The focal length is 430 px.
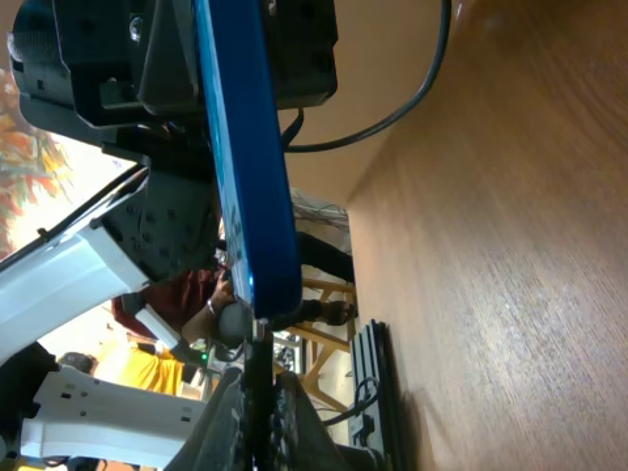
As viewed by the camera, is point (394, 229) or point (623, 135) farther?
point (394, 229)

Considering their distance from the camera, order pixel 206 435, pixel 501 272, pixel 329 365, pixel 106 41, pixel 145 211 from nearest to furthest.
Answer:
1. pixel 206 435
2. pixel 106 41
3. pixel 145 211
4. pixel 501 272
5. pixel 329 365

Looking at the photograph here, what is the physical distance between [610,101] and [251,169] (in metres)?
0.406

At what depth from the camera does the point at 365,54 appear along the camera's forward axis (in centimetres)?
69.5

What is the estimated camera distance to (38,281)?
249 millimetres

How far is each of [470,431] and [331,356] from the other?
71.00 inches

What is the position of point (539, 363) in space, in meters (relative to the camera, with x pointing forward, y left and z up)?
(0.349, -0.174, -0.099)

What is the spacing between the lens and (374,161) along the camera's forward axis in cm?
81.4

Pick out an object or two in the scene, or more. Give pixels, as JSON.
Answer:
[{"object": "charger", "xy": [258, 343]}]

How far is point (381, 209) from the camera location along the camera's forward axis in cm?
71.7

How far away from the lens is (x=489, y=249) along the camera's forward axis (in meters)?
0.445

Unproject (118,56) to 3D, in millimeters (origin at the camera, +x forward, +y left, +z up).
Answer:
(166, 80, 74)

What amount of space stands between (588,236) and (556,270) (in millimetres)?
35

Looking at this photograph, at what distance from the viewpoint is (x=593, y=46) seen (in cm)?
41.1

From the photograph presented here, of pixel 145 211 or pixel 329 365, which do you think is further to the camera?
pixel 329 365

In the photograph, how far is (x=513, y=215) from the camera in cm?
43.1

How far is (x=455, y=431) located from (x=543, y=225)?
0.202 metres

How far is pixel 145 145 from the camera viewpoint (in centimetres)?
22.9
